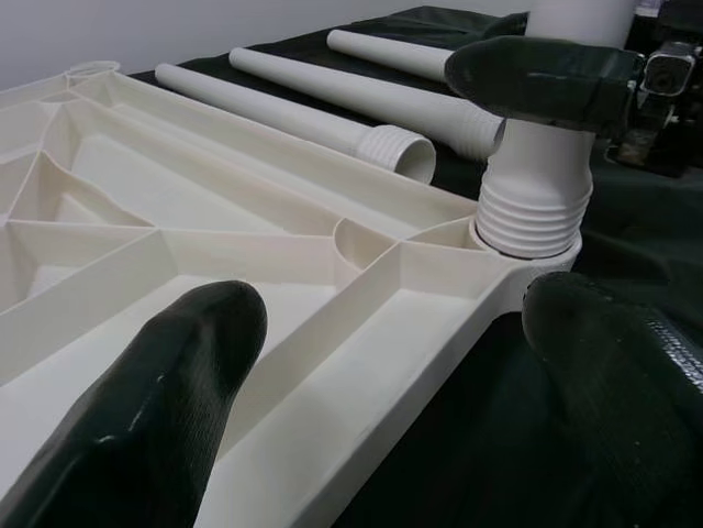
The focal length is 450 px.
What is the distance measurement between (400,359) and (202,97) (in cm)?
28.7

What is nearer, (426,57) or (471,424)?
(471,424)

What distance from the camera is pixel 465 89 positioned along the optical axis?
147 mm

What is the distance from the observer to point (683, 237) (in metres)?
0.28

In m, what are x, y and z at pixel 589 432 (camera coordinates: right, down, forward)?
(0.039, 0.030, 0.078)

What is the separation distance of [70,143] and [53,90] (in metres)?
0.07

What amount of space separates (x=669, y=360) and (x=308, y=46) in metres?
0.56

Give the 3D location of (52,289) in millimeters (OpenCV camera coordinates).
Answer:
(-122, 12, 175)

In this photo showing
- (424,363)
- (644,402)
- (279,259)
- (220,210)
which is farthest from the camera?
(220,210)

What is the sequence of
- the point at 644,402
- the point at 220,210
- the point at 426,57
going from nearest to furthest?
the point at 644,402 → the point at 220,210 → the point at 426,57

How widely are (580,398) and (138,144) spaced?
13.16 inches

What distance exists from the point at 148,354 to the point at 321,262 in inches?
5.80

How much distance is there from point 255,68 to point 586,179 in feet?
1.12

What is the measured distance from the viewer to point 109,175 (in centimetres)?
30.5

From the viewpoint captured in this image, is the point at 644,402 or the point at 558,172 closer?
the point at 644,402

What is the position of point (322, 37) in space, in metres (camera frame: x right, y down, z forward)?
(-0.050, -0.276, 0.561)

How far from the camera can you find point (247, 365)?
0.09m

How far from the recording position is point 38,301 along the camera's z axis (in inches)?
6.83

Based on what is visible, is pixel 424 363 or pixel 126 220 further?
pixel 126 220

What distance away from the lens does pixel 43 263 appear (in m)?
0.22

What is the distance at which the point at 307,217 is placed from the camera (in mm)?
239

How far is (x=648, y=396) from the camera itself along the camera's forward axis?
0.06m

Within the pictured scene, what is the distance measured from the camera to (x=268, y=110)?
30.8 centimetres
